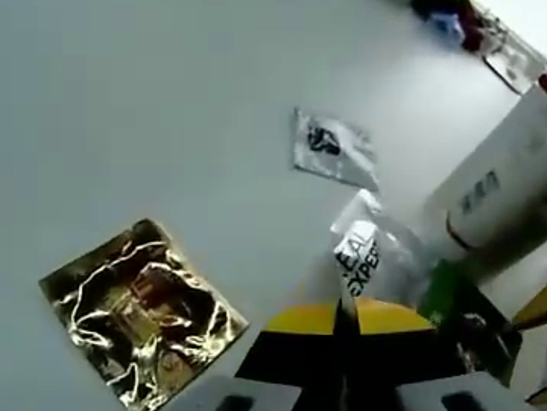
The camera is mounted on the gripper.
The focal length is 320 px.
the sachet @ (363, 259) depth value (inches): 5.9
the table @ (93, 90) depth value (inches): 6.7
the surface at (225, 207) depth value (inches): 6.4
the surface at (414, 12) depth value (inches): 28.6
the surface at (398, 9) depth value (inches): 25.9
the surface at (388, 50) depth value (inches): 15.7
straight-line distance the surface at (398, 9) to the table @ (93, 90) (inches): 30.3
